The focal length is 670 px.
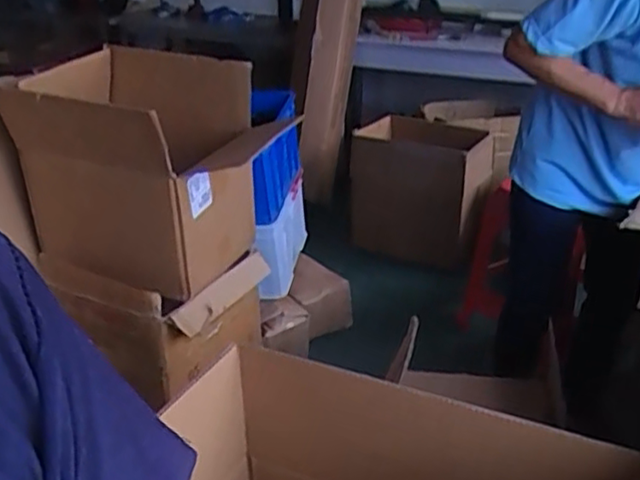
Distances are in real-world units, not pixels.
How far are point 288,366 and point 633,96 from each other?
29.09 inches

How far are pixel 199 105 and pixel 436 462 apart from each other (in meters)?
1.051

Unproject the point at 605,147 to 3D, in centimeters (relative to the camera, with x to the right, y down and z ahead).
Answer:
(54.8, -17.8, 124.9)

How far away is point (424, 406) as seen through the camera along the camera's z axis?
837mm

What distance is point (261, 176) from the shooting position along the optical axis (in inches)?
70.30

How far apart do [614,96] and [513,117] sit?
1.602 meters

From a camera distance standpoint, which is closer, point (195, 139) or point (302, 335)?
point (195, 139)

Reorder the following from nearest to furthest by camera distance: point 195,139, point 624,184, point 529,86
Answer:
point 624,184 < point 195,139 < point 529,86

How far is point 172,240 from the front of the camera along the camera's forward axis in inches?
55.29

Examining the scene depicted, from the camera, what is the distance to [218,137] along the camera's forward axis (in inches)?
62.51

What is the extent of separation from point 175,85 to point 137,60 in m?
0.100

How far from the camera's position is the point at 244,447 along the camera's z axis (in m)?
1.013

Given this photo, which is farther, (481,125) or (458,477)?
(481,125)

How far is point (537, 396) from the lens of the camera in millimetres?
1328

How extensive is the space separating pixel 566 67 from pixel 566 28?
6.8cm

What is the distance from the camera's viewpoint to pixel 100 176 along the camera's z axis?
137.0 centimetres

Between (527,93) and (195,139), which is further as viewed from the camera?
(527,93)

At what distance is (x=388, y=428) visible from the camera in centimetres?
88.3

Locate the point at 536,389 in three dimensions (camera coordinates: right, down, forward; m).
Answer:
(0.438, 0.302, 1.327)

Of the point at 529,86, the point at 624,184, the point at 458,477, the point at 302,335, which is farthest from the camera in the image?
the point at 529,86

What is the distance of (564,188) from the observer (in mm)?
1332

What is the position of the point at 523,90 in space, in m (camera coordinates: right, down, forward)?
(0.808, -0.596, 2.605)

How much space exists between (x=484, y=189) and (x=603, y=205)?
0.827m
